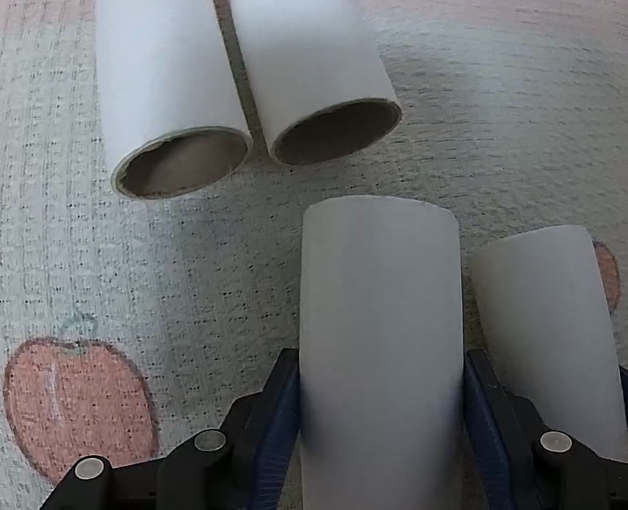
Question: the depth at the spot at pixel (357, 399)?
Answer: 10.2 cm

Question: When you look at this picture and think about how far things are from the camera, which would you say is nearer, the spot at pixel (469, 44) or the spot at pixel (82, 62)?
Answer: The spot at pixel (82, 62)

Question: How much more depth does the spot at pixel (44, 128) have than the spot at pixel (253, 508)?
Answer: 4.3 cm

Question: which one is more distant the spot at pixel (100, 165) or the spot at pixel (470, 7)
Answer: The spot at pixel (470, 7)

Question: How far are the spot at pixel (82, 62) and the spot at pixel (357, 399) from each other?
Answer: 13.6 cm

